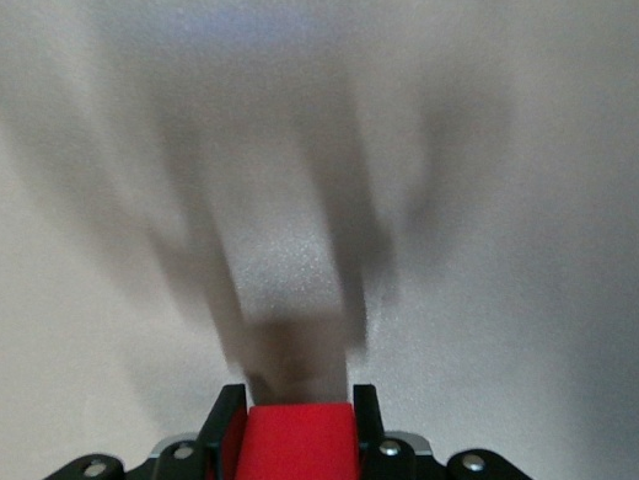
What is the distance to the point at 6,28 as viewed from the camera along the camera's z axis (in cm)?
12.0

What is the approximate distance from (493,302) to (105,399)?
14.3 cm

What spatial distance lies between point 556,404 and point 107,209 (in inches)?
7.05

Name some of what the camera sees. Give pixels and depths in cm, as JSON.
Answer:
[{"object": "red cube", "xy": [296, 462], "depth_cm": 13.5}]

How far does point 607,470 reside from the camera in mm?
206

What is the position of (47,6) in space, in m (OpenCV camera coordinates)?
(-0.068, -0.058, 0.118)

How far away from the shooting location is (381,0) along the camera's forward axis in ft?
0.397

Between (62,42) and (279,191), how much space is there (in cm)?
6.8

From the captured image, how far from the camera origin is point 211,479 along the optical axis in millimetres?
121

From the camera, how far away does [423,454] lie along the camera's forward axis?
12.4cm

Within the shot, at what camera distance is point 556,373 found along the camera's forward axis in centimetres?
17.9

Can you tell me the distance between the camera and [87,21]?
0.394 feet

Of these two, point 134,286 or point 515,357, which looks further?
point 515,357

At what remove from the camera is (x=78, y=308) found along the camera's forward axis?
156 millimetres

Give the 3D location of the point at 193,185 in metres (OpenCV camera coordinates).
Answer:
(-0.037, -0.016, 0.140)

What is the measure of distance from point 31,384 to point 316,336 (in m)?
0.102

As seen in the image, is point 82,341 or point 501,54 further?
point 82,341
